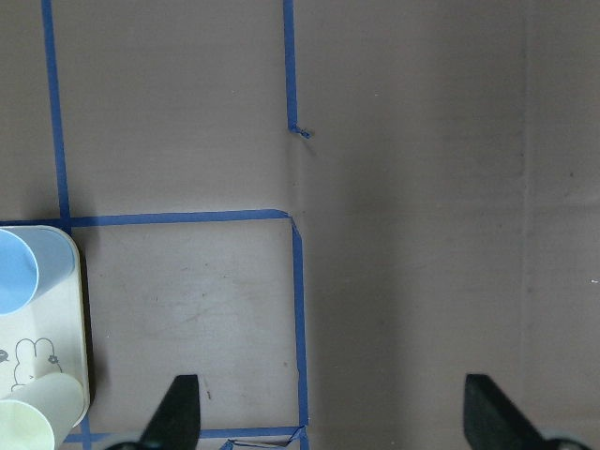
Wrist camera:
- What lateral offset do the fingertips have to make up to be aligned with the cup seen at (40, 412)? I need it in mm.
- left by 249 mm
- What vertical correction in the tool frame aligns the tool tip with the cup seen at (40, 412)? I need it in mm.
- down by 135 mm
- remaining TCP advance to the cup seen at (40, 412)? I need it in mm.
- 212 mm
